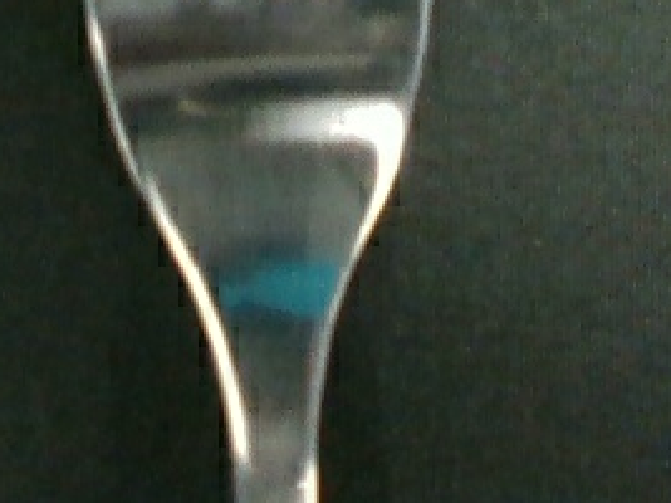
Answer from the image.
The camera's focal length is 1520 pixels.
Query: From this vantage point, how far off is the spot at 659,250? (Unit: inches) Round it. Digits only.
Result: 5
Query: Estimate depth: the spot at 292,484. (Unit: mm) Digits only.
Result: 122
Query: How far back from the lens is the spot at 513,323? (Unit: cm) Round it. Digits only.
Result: 13
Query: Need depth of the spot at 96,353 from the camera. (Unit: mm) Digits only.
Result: 124
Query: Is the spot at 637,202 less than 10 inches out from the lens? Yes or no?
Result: yes
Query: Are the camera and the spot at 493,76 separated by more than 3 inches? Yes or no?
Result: yes
